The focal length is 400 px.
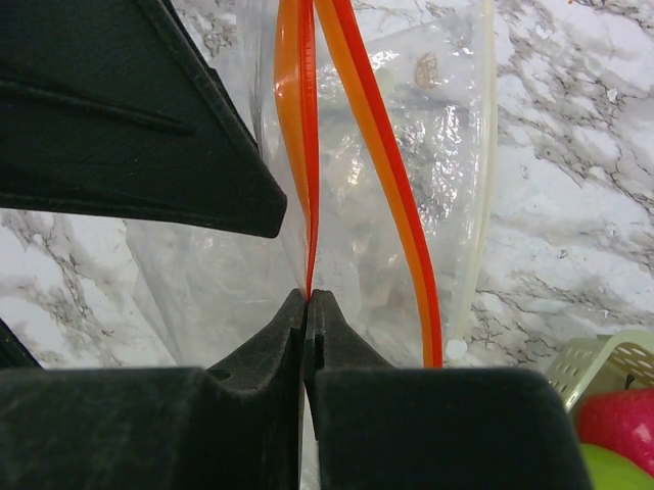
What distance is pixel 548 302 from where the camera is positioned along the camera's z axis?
0.34 meters

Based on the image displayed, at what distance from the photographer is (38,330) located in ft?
1.38

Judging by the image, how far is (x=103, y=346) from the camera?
1.325 ft

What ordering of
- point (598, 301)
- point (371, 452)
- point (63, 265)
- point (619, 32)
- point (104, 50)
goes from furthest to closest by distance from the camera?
point (63, 265) > point (619, 32) > point (598, 301) > point (104, 50) > point (371, 452)

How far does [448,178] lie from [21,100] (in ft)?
1.10

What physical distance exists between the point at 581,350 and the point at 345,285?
0.19 meters

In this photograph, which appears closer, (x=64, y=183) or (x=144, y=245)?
(x=64, y=183)

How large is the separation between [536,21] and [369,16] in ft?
0.52

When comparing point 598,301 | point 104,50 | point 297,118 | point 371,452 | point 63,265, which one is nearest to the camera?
point 371,452

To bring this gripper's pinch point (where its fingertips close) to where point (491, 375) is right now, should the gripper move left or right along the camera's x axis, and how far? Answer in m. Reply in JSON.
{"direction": "right", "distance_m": 0.021}

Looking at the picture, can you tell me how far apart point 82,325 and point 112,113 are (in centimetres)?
39.9

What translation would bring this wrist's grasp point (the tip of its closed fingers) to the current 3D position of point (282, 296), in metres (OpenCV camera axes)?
(-0.037, 0.029, 0.232)

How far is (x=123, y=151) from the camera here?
9.3cm

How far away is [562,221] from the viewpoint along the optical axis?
0.35m

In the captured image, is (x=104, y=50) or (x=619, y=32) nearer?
(x=104, y=50)

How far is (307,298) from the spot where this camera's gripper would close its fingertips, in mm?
17

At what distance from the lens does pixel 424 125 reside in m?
0.38

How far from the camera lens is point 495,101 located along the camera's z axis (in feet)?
1.21

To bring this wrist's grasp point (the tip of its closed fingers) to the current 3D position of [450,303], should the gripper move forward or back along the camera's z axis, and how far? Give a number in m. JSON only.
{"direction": "forward", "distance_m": 0.203}

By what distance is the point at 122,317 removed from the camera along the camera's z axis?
0.40 m

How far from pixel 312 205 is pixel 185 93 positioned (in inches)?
2.24

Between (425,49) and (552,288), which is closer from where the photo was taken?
(552,288)

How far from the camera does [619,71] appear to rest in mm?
355

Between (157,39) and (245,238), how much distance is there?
312 millimetres

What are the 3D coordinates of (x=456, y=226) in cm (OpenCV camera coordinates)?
(11.4, -1.9, 36.0)

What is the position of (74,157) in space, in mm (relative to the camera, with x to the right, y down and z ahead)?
(-57, -20, 89)

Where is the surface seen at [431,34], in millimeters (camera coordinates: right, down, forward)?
(100, -208, 390)
